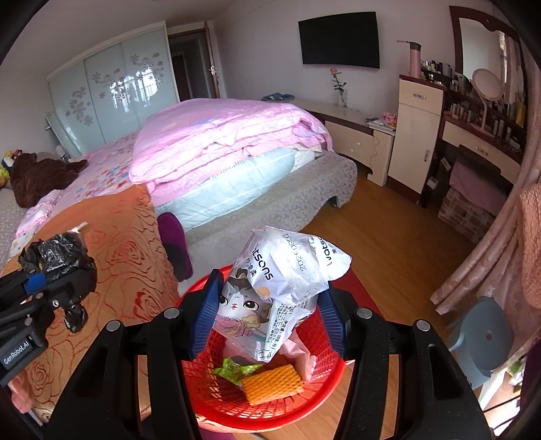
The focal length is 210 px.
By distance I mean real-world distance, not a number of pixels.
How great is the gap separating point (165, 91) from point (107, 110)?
3.488 feet

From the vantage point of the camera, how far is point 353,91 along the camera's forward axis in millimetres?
1468

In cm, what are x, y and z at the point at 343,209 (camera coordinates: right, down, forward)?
(43.6, -8.0, 116.5)

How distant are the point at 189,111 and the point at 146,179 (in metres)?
0.744

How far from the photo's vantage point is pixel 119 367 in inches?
1.66

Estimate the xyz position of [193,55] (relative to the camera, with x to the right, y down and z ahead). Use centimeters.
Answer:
(-139.6, -314.1, 276.2)

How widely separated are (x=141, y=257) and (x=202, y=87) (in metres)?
4.077

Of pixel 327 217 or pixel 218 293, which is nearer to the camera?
pixel 218 293

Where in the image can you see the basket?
[216,399]

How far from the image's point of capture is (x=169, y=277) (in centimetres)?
35.1

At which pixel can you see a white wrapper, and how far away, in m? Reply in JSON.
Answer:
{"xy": [287, 270], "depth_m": 0.087}

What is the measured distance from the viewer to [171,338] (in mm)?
60

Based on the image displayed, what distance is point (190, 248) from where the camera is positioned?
2.381ft

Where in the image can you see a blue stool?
[487, 338]

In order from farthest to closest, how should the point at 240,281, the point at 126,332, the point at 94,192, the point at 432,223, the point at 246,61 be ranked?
the point at 246,61, the point at 432,223, the point at 94,192, the point at 240,281, the point at 126,332

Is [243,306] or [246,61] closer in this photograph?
[243,306]

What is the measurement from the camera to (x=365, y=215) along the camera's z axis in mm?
1111

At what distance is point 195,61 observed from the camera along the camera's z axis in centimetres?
285.2

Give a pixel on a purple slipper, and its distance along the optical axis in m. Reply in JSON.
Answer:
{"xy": [176, 244], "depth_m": 0.649}

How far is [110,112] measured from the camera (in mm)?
2332

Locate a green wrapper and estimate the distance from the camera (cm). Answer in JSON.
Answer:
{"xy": [236, 367], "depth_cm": 24.4}

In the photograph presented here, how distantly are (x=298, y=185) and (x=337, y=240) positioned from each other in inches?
13.43

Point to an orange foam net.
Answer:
[272, 384]
